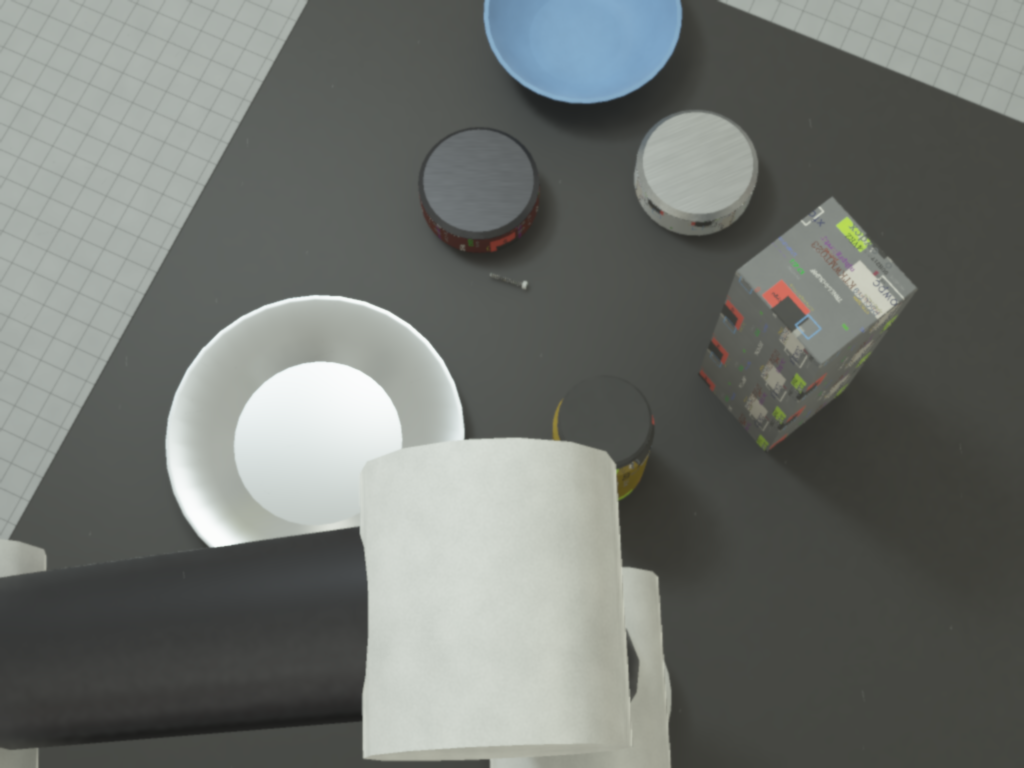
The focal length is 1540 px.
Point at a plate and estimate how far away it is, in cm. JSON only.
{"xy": [300, 417], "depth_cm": 106.3}
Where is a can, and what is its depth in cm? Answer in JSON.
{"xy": [695, 172], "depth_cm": 107.7}
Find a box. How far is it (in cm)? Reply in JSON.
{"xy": [802, 323], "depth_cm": 86.3}
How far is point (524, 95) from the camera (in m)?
1.133
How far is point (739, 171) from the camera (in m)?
1.077
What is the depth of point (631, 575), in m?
0.834
